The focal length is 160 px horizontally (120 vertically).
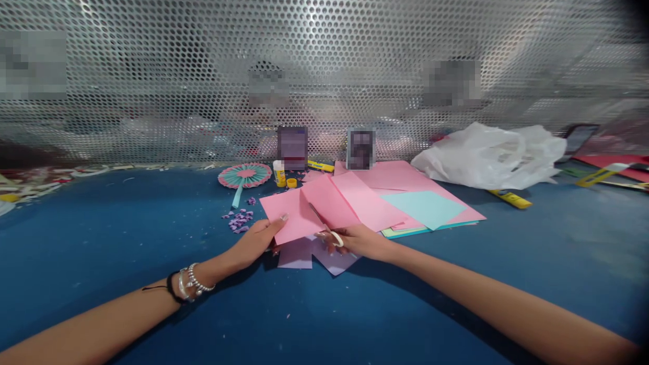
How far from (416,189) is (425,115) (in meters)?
0.762

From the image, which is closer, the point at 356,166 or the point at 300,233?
the point at 300,233

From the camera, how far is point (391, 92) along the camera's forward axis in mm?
1174

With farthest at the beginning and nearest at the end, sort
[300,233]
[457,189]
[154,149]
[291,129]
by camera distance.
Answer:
[154,149] → [457,189] → [291,129] → [300,233]

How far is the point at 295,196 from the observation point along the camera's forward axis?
11.19 inches

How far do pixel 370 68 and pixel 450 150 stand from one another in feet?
3.499

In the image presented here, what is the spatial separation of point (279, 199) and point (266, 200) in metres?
0.022

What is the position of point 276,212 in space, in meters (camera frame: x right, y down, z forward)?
(-0.080, 0.065, 0.264)

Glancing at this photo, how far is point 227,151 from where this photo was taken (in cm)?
55.8

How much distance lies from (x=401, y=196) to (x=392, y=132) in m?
0.590

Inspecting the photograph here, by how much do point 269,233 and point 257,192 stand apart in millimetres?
199

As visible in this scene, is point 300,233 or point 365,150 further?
point 365,150

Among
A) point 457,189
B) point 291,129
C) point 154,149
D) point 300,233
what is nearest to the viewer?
point 300,233

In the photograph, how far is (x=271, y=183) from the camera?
1.426 feet

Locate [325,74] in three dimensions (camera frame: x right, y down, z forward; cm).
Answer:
(0.1, -95.4, 108.7)

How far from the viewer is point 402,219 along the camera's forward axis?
346 millimetres

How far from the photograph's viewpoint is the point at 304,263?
25.9 centimetres

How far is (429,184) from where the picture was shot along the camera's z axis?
0.467 meters

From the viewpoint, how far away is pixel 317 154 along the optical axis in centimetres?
58.4

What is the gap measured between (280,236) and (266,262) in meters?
0.070

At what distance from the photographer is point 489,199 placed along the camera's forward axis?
44.6 centimetres

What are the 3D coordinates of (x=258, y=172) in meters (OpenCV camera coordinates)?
(-0.193, -0.040, 0.456)
